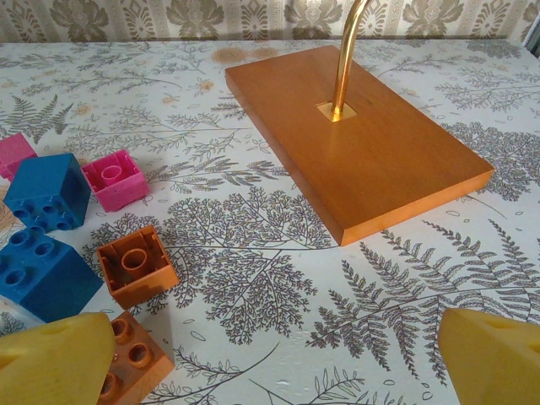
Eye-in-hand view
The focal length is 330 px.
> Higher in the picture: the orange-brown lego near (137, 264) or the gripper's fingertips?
the orange-brown lego near (137, 264)
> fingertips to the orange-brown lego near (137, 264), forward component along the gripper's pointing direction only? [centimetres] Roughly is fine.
about 8 cm
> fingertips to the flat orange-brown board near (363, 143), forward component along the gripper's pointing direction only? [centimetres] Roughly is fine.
about 17 cm
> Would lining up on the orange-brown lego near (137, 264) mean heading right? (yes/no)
no
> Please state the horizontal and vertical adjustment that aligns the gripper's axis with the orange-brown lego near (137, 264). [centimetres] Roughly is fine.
7 cm to the left and 4 cm down
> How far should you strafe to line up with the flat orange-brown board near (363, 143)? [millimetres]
67 mm to the right
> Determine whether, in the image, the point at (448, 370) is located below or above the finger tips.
below
